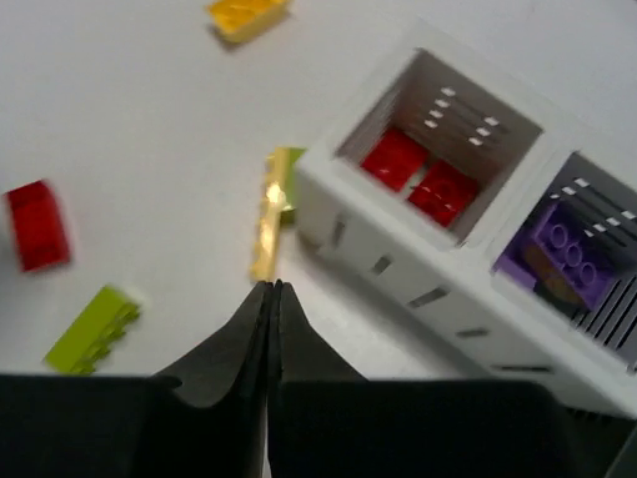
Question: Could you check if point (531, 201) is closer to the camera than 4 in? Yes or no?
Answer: No

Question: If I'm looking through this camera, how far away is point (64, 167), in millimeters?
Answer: That's 370 mm.

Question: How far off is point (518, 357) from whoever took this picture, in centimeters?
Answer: Somewhere near 26 cm.

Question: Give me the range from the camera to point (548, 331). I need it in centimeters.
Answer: Point (548, 331) sits about 22 cm away.

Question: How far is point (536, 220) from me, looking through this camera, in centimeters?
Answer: Maybe 28 cm.

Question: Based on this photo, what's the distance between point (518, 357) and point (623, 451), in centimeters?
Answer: Around 6 cm.

